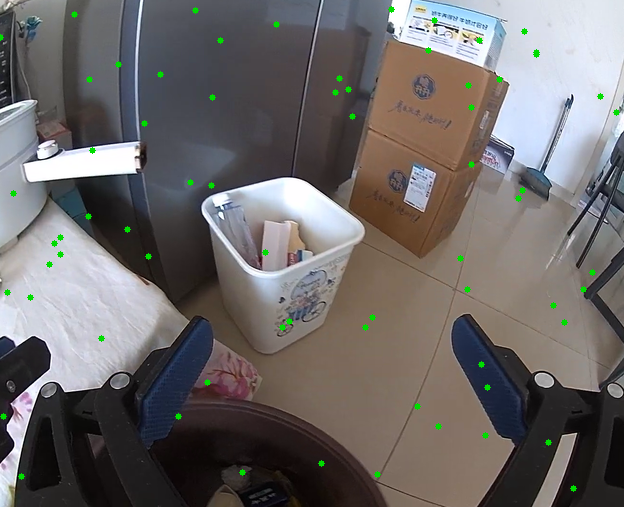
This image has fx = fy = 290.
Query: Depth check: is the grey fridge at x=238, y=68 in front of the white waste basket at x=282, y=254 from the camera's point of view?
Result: Yes
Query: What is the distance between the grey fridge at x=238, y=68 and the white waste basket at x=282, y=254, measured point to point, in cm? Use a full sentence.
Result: From the grey fridge at x=238, y=68 to the white waste basket at x=282, y=254 it is 36 centimeters.
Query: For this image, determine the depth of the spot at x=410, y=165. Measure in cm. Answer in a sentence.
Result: The distance from the camera to the spot at x=410, y=165 comes out to 80 centimeters.
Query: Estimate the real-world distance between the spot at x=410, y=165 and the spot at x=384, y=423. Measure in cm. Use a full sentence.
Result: The Euclidean distance from the spot at x=410, y=165 to the spot at x=384, y=423 measures 69 centimeters.
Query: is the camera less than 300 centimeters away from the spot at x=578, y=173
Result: Yes
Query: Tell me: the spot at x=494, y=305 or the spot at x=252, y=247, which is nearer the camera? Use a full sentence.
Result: Measured from the camera, the closer of the spot at x=494, y=305 and the spot at x=252, y=247 is the spot at x=252, y=247.
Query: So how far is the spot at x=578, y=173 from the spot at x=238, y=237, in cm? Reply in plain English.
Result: Straight-line distance, the spot at x=578, y=173 to the spot at x=238, y=237: 260 centimeters.
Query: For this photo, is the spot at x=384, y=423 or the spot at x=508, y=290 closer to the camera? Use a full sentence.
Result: The nearer to the camera, of the spot at x=384, y=423 and the spot at x=508, y=290, is the spot at x=384, y=423.
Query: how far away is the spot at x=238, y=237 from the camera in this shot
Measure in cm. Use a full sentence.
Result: The camera sees the spot at x=238, y=237 at a depth of 50 centimeters.
